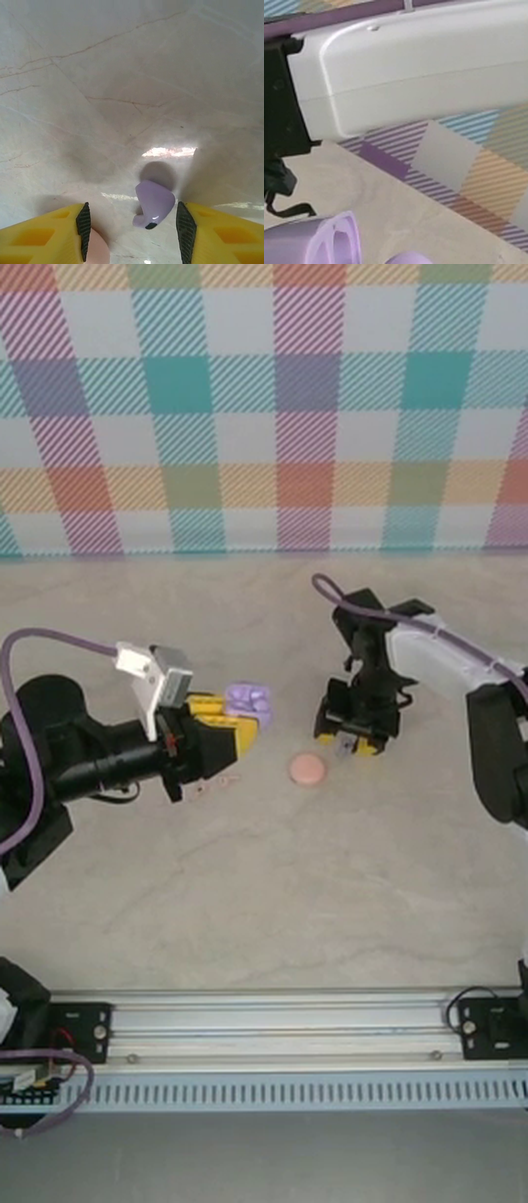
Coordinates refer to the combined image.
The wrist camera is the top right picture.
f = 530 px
What's the depth to the point at (366, 243)? [cm] Leave out the unit.

61.5

Estimate, in the real 3D scene, the distance from the point at (442, 49) to the point at (366, 243). [cm] Leave out the unit.

40.2

So how far away from us is the point at (328, 247) in this picture? [cm] Leave out the unit.

8.3

Distance, the point at (324, 160) to the point at (444, 93)? [cm] Leave out the unit.

49.3

Where along the depth axis is the point at (444, 93), counting from the camera? [cm] Leave out the unit.

26.5

How far is the point at (343, 110) away from the point at (312, 88)? [cm] Leave out the unit.

1.9

As seen in the photo, which lies farther from the camera: the point at (442, 49) or the point at (324, 160)?

point at (324, 160)

How far away does the point at (312, 88) sit from the point where this was shot? [cm] Leave out the unit.

25.9

